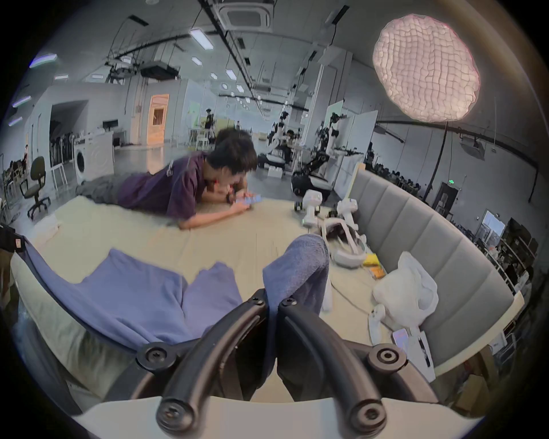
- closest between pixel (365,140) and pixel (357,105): pixel (365,140)
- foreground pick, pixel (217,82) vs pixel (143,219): pixel (143,219)
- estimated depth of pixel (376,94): 16 feet
